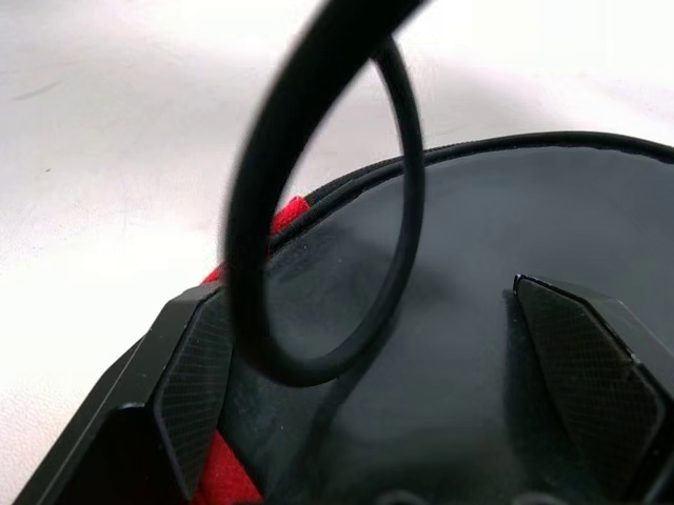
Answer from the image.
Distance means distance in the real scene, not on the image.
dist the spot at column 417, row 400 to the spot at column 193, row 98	0.140 meters.
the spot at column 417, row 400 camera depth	0.091 meters.
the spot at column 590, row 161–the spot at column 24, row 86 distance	0.214 meters.
